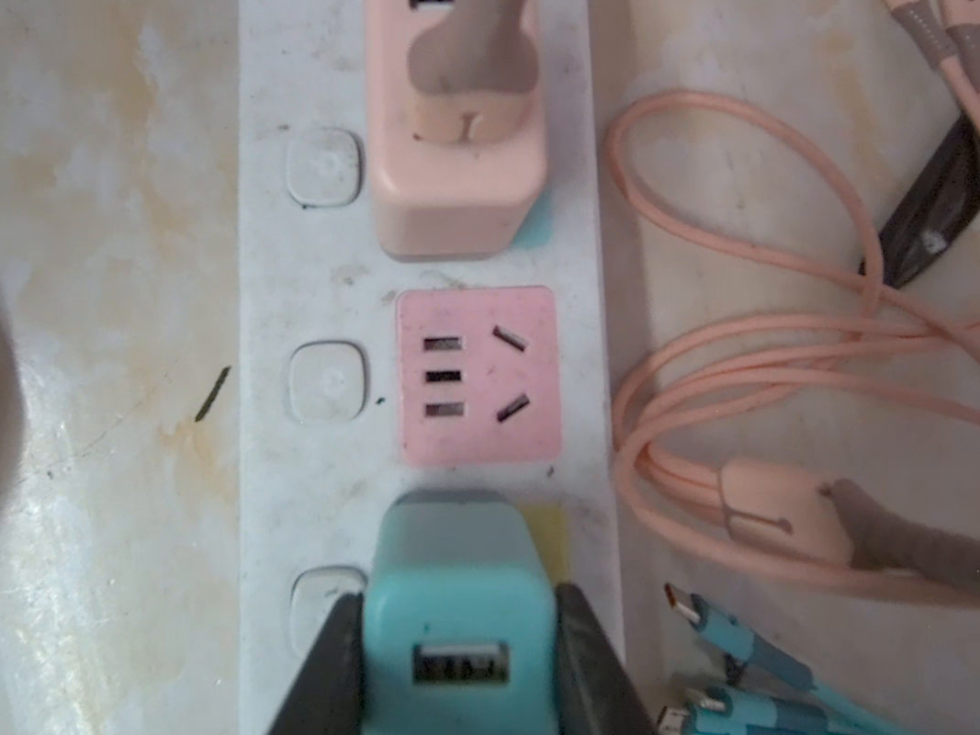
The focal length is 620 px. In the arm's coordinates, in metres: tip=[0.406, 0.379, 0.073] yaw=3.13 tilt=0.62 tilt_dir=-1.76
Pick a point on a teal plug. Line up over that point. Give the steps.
Teal plug: at (456, 605)
Going straight down, the gripper lands at: (465, 628)
Error right in the picture: about -0.003 m
Error up in the picture: about 0.009 m
Picture right, in the arm's axes = (cos(yaw), sin(yaw)) = (cos(3.13), sin(3.13)) = (-1.000, 0.012)
Picture up, in the arm's axes = (-sin(yaw), cos(yaw)) = (-0.012, -1.000)
Move = error right * picture right + error up * picture up = -0.003 * (-1.000, 0.012) + 0.009 * (-0.012, -1.000) = (0.003, -0.009) m
New position = tip + move = (0.406, 0.379) + (0.003, -0.009) = (0.409, 0.370) m
Distance to move = sqrt(0.003^2 + (-0.009)^2) = 0.009 m
Lined up before the move (within 0.02 m)? 0.009 < 0.02, so yes
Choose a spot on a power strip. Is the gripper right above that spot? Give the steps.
Power strip: at (328, 310)
Going straight down, the gripper lands at: (465, 628)
Error right in the picture: about -0.026 m
Error up in the picture: about 0.049 m
Picture right, in the arm's axes = (cos(yaw), sin(yaw)) = (cos(3.13), sin(3.13)) = (-1.000, 0.012)
Picture up, in the arm's axes = (-sin(yaw), cos(yaw)) = (-0.012, -1.000)
Move = error right * picture right + error up * picture up = -0.026 * (-1.000, 0.012) + 0.049 * (-0.012, -1.000) = (0.025, -0.049) m
New position = tip + move = (0.406, 0.379) + (0.025, -0.049) = (0.431, 0.330) m
Distance to move = sqrt(0.025^2 + (-0.049)^2) = 0.055 m
Lined up (within 0.02 m)? 0.055 >= 0.02, so no
